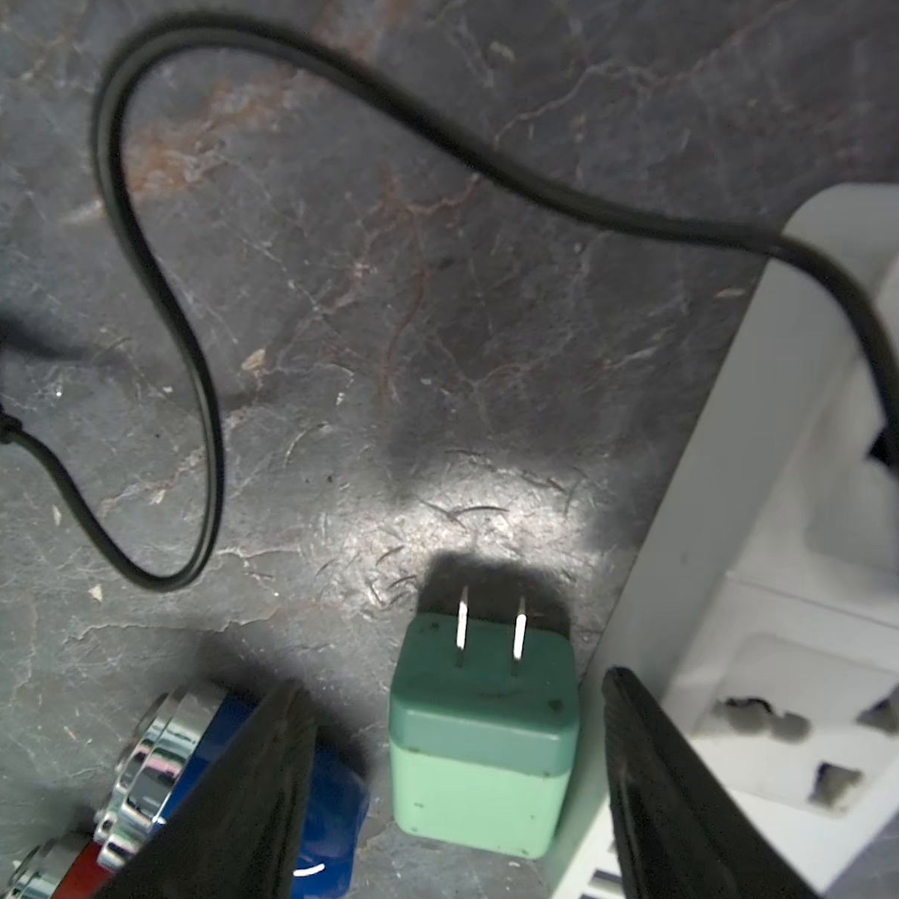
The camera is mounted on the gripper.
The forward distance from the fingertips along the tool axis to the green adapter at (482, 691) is 0.5 inches.
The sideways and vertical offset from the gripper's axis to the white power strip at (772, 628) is 2.0 inches right and 1.0 inches up.
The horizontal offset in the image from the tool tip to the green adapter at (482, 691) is 0.2 inches right.
